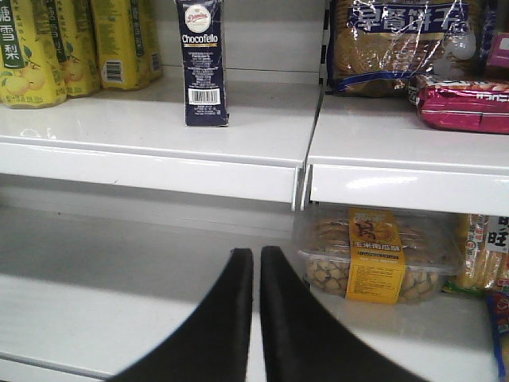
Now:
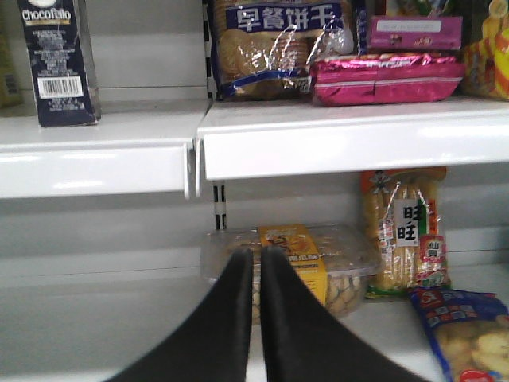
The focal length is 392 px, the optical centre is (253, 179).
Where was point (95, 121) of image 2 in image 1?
[227, 123]
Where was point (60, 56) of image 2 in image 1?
[207, 73]
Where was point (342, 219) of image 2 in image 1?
[433, 212]
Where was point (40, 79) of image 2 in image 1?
[190, 90]
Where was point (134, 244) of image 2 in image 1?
[237, 203]
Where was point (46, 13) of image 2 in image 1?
[200, 38]
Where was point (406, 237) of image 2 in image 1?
[496, 243]
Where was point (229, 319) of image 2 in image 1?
on the gripper
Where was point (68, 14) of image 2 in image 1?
[216, 38]
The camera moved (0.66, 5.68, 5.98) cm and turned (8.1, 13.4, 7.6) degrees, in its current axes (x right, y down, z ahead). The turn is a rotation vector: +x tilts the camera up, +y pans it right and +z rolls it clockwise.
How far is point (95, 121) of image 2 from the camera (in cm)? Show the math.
Match in image 1: (227, 123)
Lens distortion: small
Corrected for the turn = (227, 123) rotated by (-8.1, -13.4, -7.6) degrees = (129, 188)
Parallax in y = 188 - 121 = 67 px
Pixels from centre = 188 - 179 = 9 px
Depth = (focal length * move down - pixels from centre * move ahead) / parallax = (392 * 5.68 - 9 * 5.98) / 67 = (2226.56 - 53.82) / 67 = 2172.74 / 67 = 32.4 cm
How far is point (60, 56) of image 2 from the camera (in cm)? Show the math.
Match in image 1: (207, 73)
Lens distortion: small
Corrected for the turn = (207, 73) rotated by (-8.1, -13.4, -7.6) degrees = (102, 140)
Parallax in y = 140 - 56 = 84 px
Pixels from centre = 140 - 179 = -39 px
Depth = (focal length * move down - pixels from centre * move ahead) / parallax = (392 * 5.68 - (-39) * 5.98) / 84 = (2226.56 - (-233.22)) / 84 = 2459.78 / 84 = 29.3 cm
